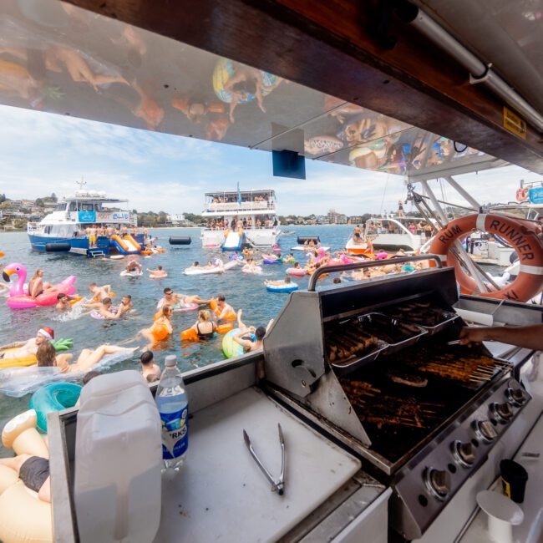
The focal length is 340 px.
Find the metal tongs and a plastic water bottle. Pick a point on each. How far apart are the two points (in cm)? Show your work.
Metal tongs: pixel (268, 475), depth: about 71.0 cm
Plastic water bottle: pixel (173, 414), depth: about 71.6 cm
Difference in the image plane: about 23.9 cm
Depth difference = 71.6 - 71.0 = 0.6 cm
Straight-line distance = sqrt(difference in the image plane^2 + depth difference^2) = sqrt(23.9^2 + 0.6^2) = 23.9 cm
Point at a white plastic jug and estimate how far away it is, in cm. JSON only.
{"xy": [117, 460], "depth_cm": 53.9}
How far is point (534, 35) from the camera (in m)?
0.934
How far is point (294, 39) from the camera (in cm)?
68.5
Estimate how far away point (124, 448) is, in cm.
54.3
